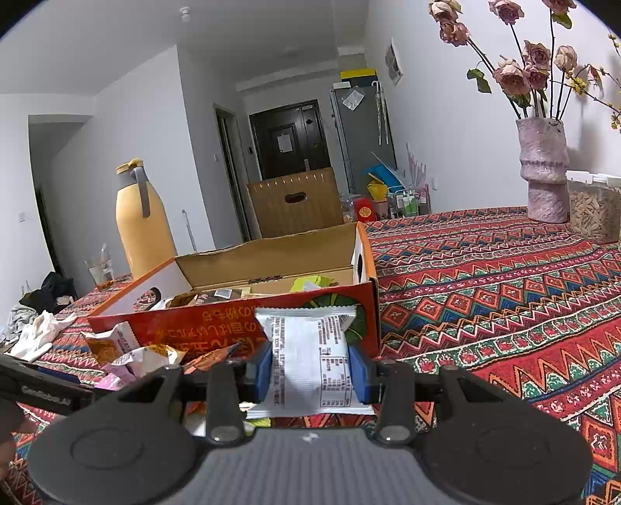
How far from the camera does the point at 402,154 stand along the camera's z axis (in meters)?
2.43

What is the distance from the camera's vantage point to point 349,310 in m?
0.15

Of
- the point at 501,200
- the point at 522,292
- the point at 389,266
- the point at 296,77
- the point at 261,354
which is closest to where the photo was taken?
the point at 261,354

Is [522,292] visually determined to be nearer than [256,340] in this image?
No

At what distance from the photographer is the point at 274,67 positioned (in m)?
3.57

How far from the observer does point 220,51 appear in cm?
256.2

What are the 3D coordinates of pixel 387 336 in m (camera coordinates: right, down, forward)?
(0.070, 0.052, 0.258)

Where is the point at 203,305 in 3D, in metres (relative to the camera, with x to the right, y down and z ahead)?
(-0.091, 0.021, 0.231)

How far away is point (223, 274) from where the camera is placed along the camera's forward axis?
1.545 ft

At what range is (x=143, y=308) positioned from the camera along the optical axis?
0.36 m

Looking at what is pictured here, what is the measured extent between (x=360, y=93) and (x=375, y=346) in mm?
3123

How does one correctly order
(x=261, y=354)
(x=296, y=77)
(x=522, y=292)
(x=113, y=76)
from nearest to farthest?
(x=261, y=354) → (x=522, y=292) → (x=113, y=76) → (x=296, y=77)

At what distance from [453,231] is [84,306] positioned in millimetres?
889

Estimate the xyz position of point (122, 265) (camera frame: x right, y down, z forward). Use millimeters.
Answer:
(-2336, -192, 3022)

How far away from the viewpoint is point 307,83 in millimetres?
3972

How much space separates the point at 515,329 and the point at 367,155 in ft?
9.72

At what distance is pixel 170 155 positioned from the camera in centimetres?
251.7

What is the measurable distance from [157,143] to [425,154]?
8.416 ft

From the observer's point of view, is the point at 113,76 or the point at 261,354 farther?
the point at 113,76

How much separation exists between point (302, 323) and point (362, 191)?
3013 mm

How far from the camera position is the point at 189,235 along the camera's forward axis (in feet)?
9.29

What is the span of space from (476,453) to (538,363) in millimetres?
191
